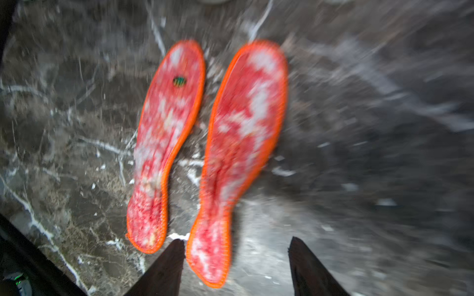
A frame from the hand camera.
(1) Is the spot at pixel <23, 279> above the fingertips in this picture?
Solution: No
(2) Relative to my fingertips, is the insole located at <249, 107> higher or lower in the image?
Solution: Higher
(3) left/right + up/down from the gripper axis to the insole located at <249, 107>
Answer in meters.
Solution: Right 0.014 meters / up 0.050 meters
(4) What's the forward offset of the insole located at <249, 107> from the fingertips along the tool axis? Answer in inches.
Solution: 4.3 inches
